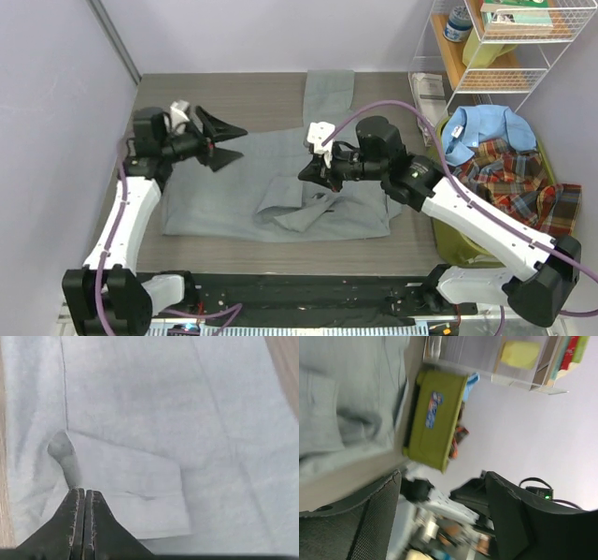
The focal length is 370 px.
Question: What is the depth value of the grey shirt at pixel (128, 371), in inches?
Answer: 18.3 in.

Question: What is the depth value of the point at (11, 469), in inches?
Answer: 15.3 in.

Question: What is the depth value of the point at (195, 538), in inches?
Answer: 16.1 in.

Question: What is the depth value of the point at (46, 546), in inches?
Answer: 3.3 in.

Question: What is the depth value of the point at (138, 515), in inches?
Answer: 15.6 in.

Question: What is the depth value of the point at (114, 515), in inches?
Answer: 15.3 in.

Question: Distance of the point at (243, 361) from the lens, in inches?
Answer: Looks like 19.9 in.

